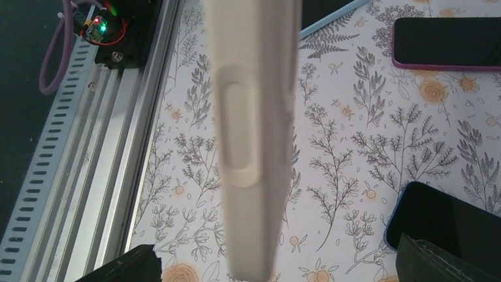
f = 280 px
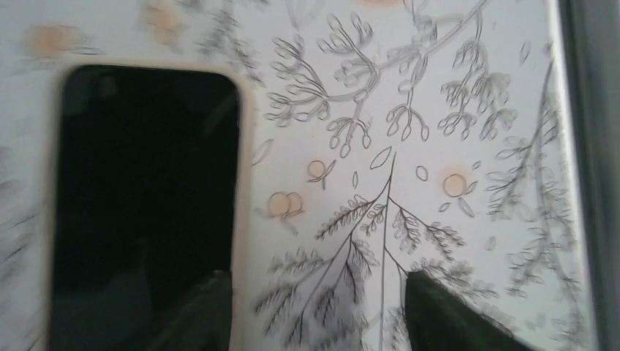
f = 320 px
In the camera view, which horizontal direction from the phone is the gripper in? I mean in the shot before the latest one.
left

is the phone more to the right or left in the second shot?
left

